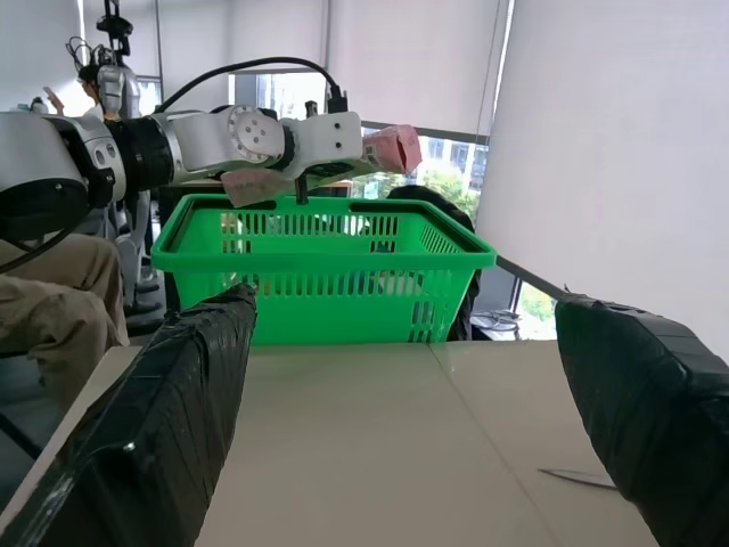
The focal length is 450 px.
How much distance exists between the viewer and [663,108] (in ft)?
2.685

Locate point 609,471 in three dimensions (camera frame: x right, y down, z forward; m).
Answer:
(0.045, 0.035, 0.079)

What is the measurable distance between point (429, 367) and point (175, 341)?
19.05 inches

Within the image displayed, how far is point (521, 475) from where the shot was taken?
0.380 m

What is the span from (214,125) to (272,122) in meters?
0.055

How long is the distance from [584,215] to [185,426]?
1.064m

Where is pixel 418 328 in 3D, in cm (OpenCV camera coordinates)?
(8.0, 7.4, 60.1)

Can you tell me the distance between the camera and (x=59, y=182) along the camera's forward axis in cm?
28.8

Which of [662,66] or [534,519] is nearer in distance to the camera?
[534,519]

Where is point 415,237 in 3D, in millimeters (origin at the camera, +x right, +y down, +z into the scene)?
(100, -63, 798)

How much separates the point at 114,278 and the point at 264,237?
0.441 meters

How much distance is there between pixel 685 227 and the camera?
0.773 m

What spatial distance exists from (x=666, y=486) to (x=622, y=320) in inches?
1.03

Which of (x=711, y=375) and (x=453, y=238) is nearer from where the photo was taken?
(x=711, y=375)

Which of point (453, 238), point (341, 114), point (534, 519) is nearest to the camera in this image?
point (534, 519)

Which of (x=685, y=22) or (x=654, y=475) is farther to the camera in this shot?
(x=685, y=22)

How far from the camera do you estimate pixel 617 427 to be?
3.01 inches

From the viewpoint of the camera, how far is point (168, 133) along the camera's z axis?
350 mm

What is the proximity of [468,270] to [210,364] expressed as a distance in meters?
0.528

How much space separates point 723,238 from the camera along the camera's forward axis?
716 millimetres

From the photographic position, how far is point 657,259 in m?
0.815

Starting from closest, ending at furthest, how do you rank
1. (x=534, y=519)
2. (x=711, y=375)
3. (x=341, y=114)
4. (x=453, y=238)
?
(x=711, y=375)
(x=534, y=519)
(x=341, y=114)
(x=453, y=238)

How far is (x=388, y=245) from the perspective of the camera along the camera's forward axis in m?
0.812
